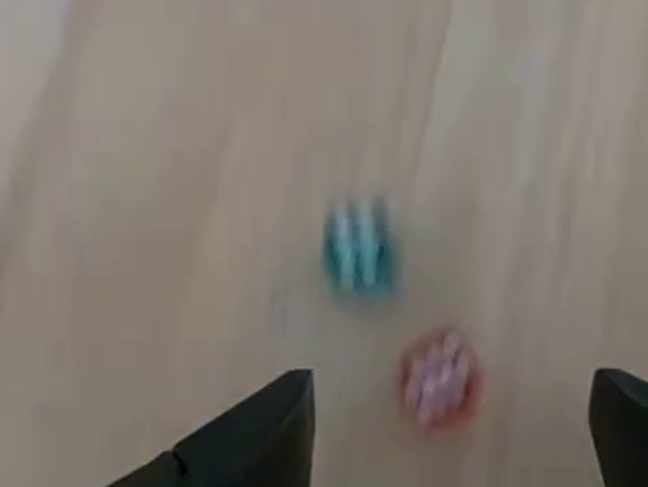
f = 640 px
range to the tiny red die at (442, 381) - 13.6 centimetres
Distance (the tiny red die at (442, 381), the surface at (60, 470)) - 8.8 centimetres
depth of the surface at (201, 64) - 17.1 centimetres
depth reading for the surface at (314, 211) - 15.3 centimetres
the surface at (518, 310) depth value - 13.7 centimetres
farther from lens, the surface at (156, 22) or the surface at (60, 470) - the surface at (156, 22)
sensor-to-surface at (304, 265) distance - 15.0 centimetres
camera range to the surface at (601, 436) - 9.6 centimetres
